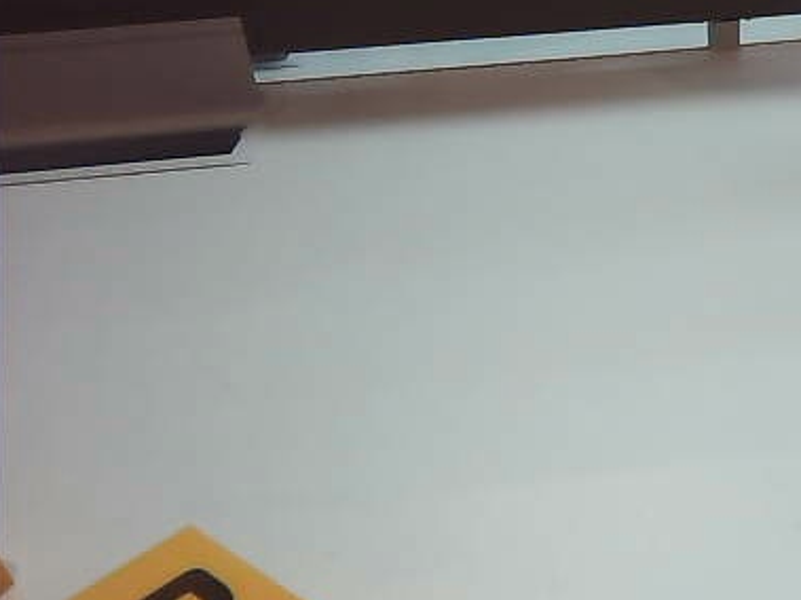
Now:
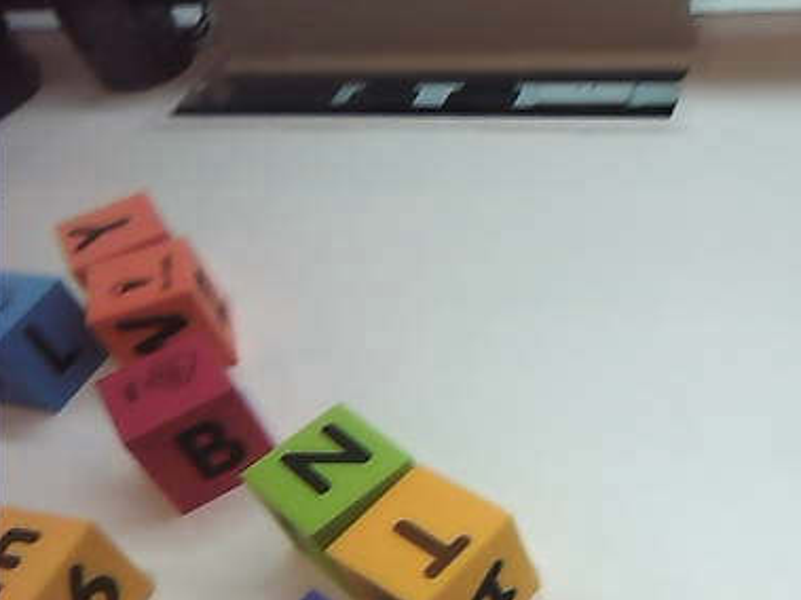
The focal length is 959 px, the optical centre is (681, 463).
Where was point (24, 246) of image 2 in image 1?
out of view
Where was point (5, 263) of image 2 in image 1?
out of view
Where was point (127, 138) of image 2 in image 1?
out of view
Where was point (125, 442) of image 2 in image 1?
out of view
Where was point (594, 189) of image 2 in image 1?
[139, 215]
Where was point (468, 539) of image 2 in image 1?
out of view
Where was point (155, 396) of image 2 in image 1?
out of view
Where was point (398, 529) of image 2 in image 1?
out of view
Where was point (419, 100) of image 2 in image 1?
out of view
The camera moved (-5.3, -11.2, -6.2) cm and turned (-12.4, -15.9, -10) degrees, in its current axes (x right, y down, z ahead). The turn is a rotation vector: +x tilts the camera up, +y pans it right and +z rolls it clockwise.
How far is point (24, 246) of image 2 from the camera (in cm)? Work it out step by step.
Same point in image 1: out of view, so can't triangulate
Depth ≈ 60.7 cm
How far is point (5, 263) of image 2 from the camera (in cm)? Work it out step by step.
Same point in image 1: out of view, so can't triangulate
Depth ≈ 59.7 cm
